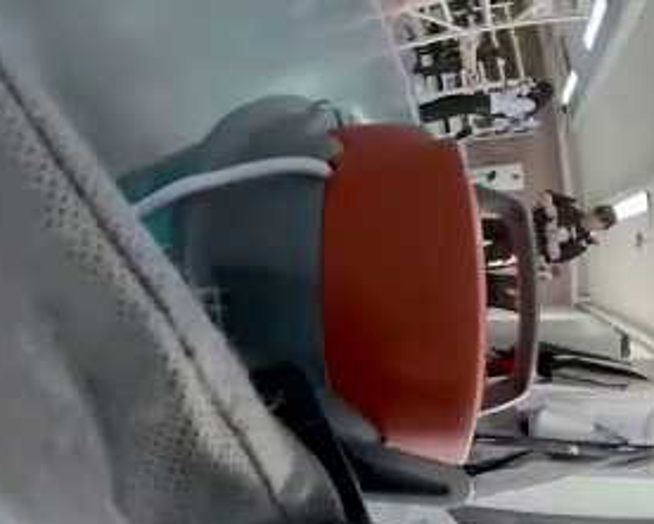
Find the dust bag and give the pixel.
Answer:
[65,323]

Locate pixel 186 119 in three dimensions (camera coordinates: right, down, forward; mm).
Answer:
(-243, -258, 617)

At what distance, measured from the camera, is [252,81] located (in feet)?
2.73

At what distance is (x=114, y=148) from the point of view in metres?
0.47

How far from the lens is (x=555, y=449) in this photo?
1382 millimetres

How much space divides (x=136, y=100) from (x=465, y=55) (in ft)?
13.80

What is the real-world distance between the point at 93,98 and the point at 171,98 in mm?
159

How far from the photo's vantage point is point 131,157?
1.641 ft

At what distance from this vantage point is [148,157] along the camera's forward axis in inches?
20.75

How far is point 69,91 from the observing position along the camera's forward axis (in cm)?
41.8

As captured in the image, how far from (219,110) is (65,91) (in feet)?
1.07

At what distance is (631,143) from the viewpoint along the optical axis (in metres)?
3.76

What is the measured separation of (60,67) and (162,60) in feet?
0.67

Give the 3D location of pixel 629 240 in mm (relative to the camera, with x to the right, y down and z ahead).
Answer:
(3736, -465, 3816)

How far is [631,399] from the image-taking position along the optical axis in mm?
1369
